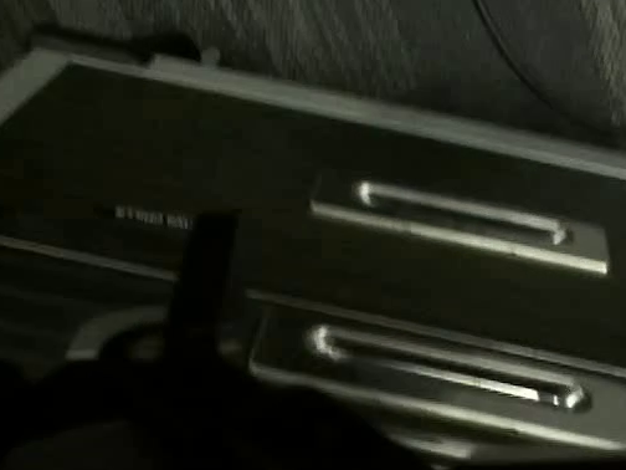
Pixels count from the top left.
sensor-to-pixel (498, 21) distance (centimeters) ... 94.5
camera range to pixel (308, 11) (centimeters) ... 97.7
pixel (498, 21)–pixel (591, 126) distance (centimeters) ... 15.6
depth reading for pixel (398, 59) (centimeters) ... 98.1
pixel (308, 11) to pixel (206, 34) straight line (centimeters) ... 12.0
